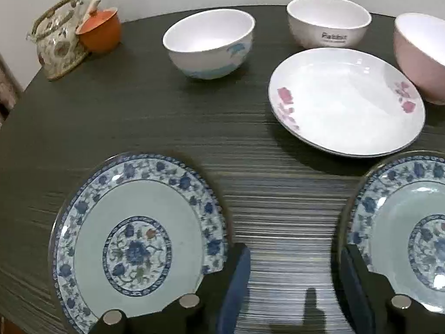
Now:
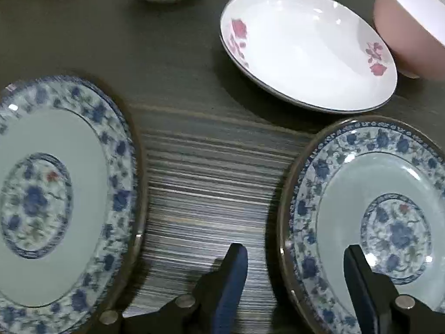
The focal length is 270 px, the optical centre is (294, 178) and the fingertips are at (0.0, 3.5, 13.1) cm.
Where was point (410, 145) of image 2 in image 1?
out of view
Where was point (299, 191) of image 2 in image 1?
[353, 225]
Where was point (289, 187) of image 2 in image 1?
[345, 223]
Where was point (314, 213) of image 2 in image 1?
[367, 240]
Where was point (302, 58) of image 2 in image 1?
[342, 112]
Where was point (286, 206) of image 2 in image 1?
[343, 238]
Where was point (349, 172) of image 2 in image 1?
[393, 203]
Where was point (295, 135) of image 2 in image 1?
[345, 180]
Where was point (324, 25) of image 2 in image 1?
[355, 76]
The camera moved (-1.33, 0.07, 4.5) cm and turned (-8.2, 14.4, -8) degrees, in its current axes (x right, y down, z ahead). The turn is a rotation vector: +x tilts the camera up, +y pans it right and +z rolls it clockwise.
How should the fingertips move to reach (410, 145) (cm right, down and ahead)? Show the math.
Same point in image 1: out of view, so can't triangulate
Depth ≈ 21.7 cm
Right of the camera ≈ 10.1 cm
Down from the camera ≈ -2.8 cm
Offset = (right, down, depth) − fingertips = (10.1, -2.8, 21.7) − (0.0, 3.5, 13.1) = (10.1, -6.3, 8.6) cm
Between the fingers? no
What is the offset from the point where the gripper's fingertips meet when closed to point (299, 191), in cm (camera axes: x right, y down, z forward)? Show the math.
Same point in image 1: (353, 225)
Lens distortion: small
With the camera's turn undone = (353, 225) rotated by (8.2, -14.4, 8) degrees = (280, 188)
Shift in x = 280 − 299 = -19 px
Pixels from centre = 280 − 294 = -14 px
Depth = (focal length × move right − pixels from centre × move ahead) / shift = (270 × (-1.33) − (-14) × 4.5) / (-19) = (-359.1 − (-63)) / (-19) = -296.1 / (-19) = 15.6 cm
Right of the camera = (x − centre x) × depth / focal length = (299 − 294) × 15.6 / 270 = 0.3 cm
Down from the camera = (y − centre y) × depth / focal length = (191 − 178) × 15.6 / 270 = 0.8 cm
Offset = (right, down, depth) − fingertips = (0.3, 0.8, 15.6) − (0.0, 3.5, 13.1) = (0.3, -2.7, 2.5) cm
Between the fingers? no
